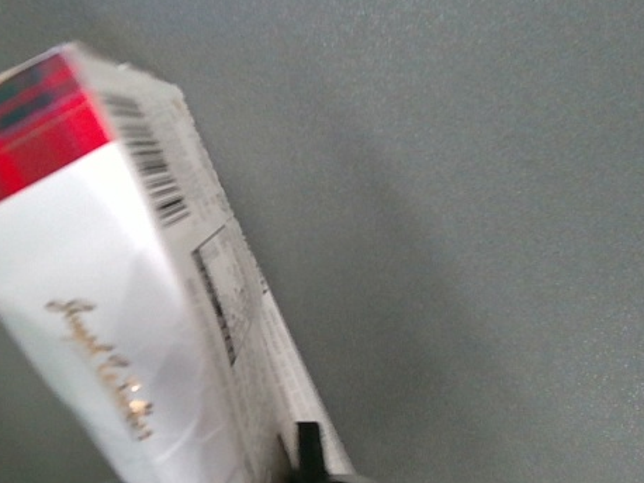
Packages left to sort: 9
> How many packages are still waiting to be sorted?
9 packages
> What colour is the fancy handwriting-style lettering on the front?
The script lettering is gold.
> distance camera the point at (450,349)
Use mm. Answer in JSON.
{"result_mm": 184}
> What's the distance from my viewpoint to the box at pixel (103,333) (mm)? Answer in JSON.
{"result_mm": 88}
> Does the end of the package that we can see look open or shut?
It looks shut.
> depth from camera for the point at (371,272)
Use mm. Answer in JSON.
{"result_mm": 179}
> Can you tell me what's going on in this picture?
A white package with a red tartan end, gold script and a barcode on its side is seen close up against a plain grey surface, with a bit of something black at the bottom edge.
